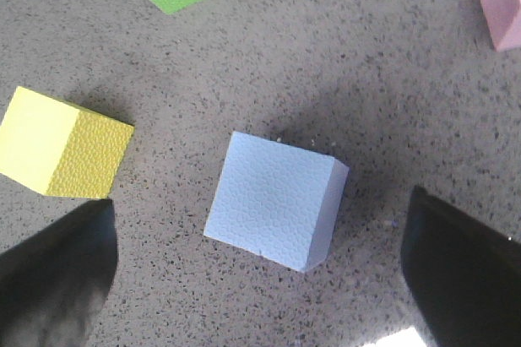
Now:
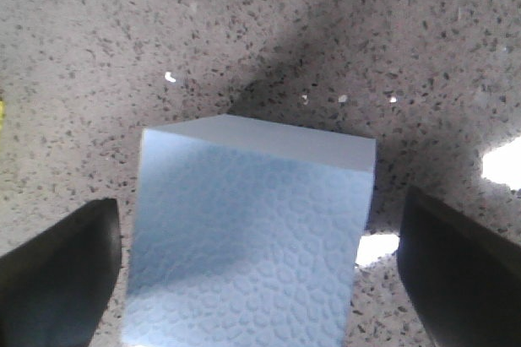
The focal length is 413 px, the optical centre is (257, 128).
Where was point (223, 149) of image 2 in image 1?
[269, 142]
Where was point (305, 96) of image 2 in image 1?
[313, 140]
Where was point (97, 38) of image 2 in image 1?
[199, 97]
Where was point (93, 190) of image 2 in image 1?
[179, 185]
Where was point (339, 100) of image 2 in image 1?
[331, 144]
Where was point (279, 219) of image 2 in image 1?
[291, 176]
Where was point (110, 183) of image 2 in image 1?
[190, 181]
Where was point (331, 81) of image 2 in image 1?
[328, 134]
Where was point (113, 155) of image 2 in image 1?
[195, 164]
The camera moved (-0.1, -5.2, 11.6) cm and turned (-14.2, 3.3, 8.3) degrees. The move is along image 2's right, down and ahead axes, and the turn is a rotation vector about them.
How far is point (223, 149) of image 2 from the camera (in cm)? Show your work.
Same point in image 1: (269, 142)
Lens distortion: small
Without the rotation = (269, 142) rotated by (14.2, -3.3, -8.3) degrees = (240, 38)
Disparity in y = 38 − 149 = -111 px
Pixels from centre = 38 − 128 = -90 px
Depth = (focal length × move down − pixels from centre × move ahead) ÷ disparity = (413 × (-5.2) − (-90) × 11.6) ÷ (-111) = (-2147.6 − (-1044)) ÷ (-111) = -1103.6 ÷ (-111) = 9.9 cm
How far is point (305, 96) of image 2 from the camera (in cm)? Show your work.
Same point in image 1: (313, 140)
Lens distortion: small
Without the rotation = (313, 140) rotated by (14.2, -3.3, -8.3) degrees = (284, 30)
Disparity in y = 30 − 96 = -66 px
Pixels from centre = 30 − 128 = -98 px
Depth = (focal length × move down − pixels from centre × move ahead) ÷ disparity = (413 × (-5.2) − (-98) × 11.6) ÷ (-66) = (-2147.6 − (-1136.8)) ÷ (-66) = -1010.8 ÷ (-66) = 15.3 cm
